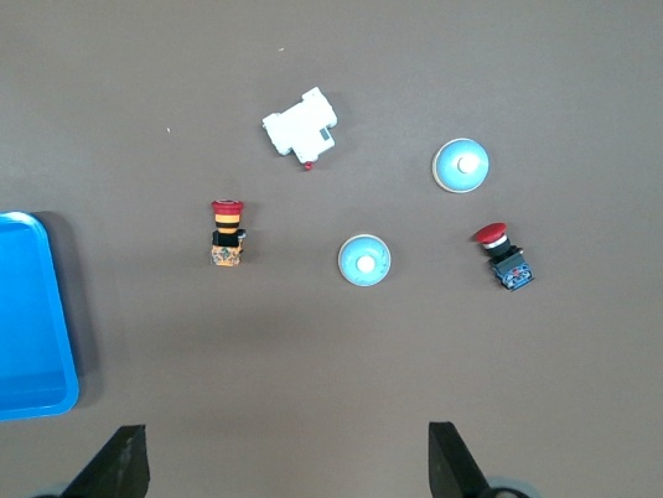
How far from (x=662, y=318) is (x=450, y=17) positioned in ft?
1.50

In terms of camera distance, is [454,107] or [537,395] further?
[537,395]

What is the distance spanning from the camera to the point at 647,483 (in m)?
0.64

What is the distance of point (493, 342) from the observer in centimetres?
61.6

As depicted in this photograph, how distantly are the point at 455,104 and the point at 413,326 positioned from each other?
27.7cm

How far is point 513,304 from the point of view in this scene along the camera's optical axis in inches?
24.00

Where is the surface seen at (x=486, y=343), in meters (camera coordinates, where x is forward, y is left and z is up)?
(0.617, -0.198, -0.122)

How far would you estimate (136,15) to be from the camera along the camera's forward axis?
56.6 centimetres

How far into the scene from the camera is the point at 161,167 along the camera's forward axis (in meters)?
0.59

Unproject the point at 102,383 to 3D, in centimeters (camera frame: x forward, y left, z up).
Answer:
(62.8, 30.8, -18.1)

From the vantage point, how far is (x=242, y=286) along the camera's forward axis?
0.61m

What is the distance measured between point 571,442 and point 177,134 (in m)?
0.65

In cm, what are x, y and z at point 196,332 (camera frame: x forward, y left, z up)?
(61.8, 17.6, -10.9)

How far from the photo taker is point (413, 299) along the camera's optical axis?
0.61 metres

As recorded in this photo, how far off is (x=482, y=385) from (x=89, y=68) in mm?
633

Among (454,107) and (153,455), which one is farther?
(153,455)

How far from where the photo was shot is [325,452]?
25.17 inches

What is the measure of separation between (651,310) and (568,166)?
8.40 inches

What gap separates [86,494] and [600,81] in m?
0.65

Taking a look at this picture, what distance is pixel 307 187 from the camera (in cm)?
59.3

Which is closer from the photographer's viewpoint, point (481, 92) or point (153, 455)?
point (481, 92)
